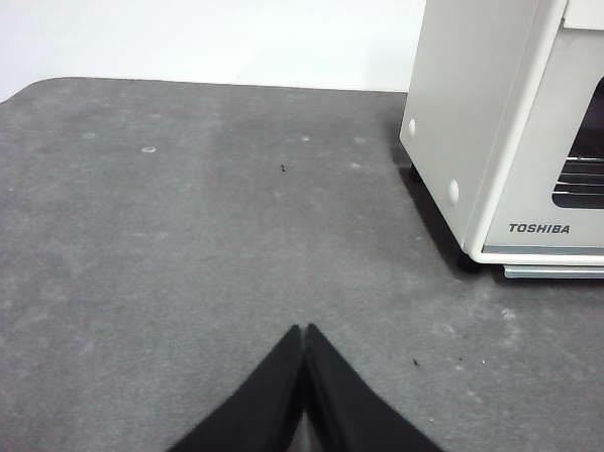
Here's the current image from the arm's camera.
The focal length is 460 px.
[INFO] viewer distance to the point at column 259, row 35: 0.673m
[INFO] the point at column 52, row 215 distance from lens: 0.378m
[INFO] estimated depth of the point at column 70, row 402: 0.237m
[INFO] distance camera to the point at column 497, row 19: 0.274m
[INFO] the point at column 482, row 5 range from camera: 0.294m
